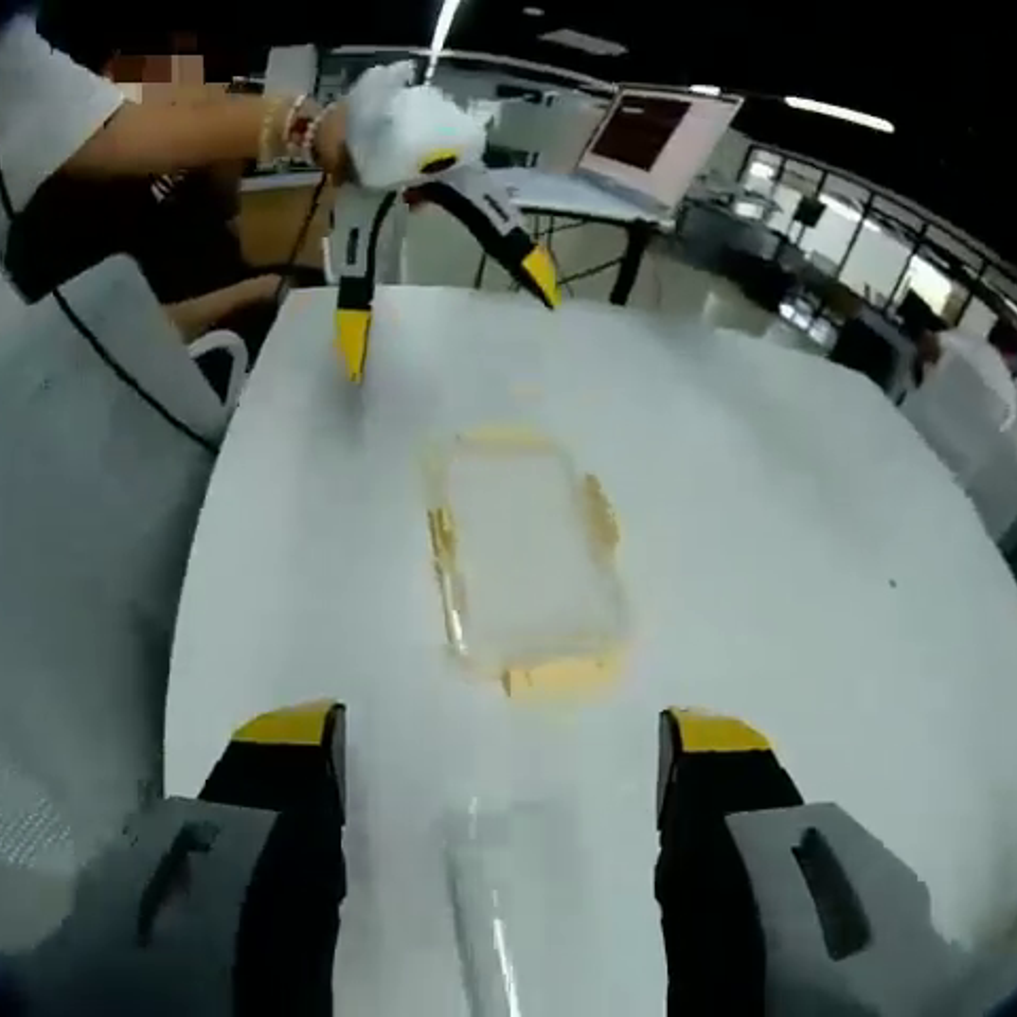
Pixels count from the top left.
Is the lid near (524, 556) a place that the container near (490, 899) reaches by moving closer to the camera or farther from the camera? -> farther
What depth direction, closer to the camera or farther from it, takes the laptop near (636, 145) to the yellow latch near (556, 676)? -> closer
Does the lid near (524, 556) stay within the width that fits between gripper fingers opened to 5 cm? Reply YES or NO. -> NO
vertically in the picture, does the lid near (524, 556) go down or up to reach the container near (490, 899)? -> down
